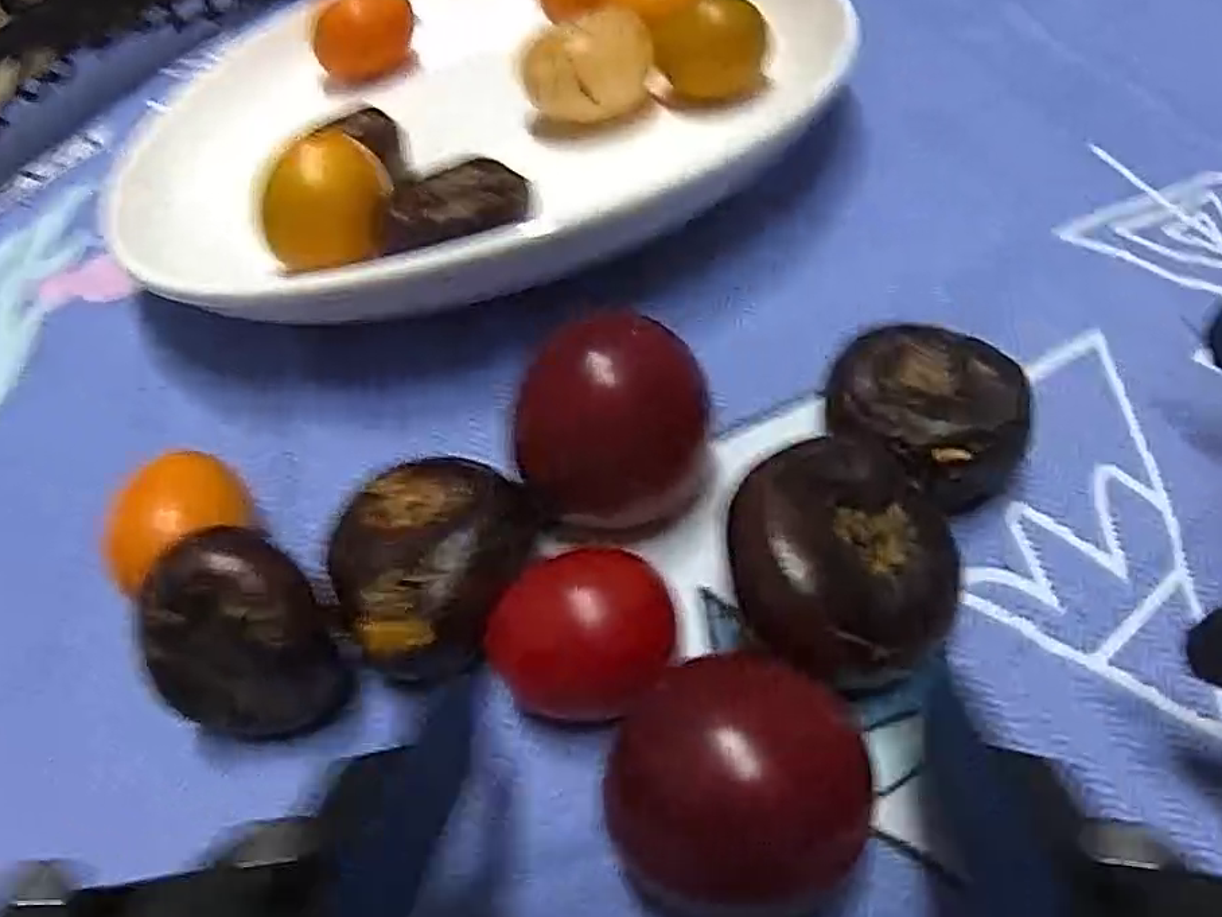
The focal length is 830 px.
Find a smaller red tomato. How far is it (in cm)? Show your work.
Pixel: (583, 634)
Edges: (516, 701), (651, 566)
Span in pixels = sqrt((651 - 516)^2 + (701 - 566)^2) = 191 px
Physical span ≈ 3.1 cm
Depth = focal length * physical span / span in pixels = 830 * 3.1 / 191 = 13.5 cm
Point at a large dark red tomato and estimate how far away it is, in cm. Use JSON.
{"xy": [738, 783], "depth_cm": 9.8}
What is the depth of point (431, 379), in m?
0.192
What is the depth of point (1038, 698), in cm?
13.3
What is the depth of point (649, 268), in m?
0.208
